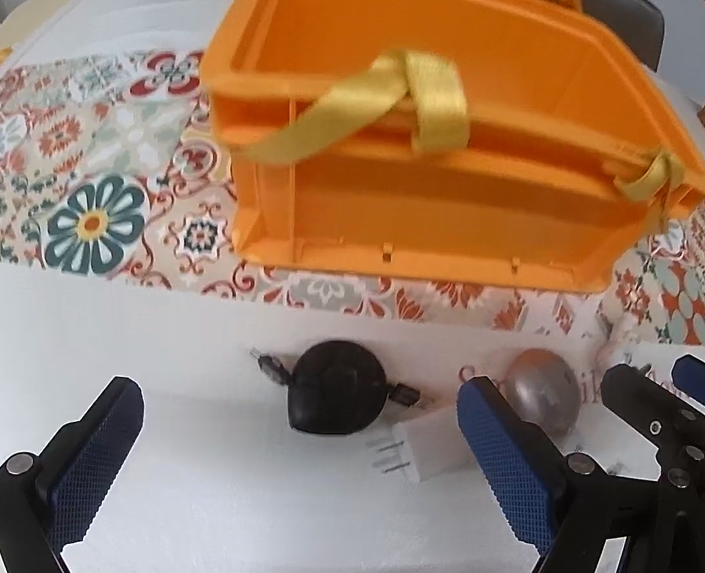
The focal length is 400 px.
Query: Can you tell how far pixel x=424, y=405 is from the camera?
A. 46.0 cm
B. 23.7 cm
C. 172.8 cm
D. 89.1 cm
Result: B
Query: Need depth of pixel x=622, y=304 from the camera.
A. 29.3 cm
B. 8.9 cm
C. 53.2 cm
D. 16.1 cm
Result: A
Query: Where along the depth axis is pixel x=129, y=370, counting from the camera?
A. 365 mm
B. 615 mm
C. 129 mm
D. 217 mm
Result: D
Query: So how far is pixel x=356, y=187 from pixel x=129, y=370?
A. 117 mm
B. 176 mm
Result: B
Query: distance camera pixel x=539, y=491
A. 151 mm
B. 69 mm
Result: B
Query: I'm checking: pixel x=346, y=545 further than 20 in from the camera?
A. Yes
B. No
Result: B
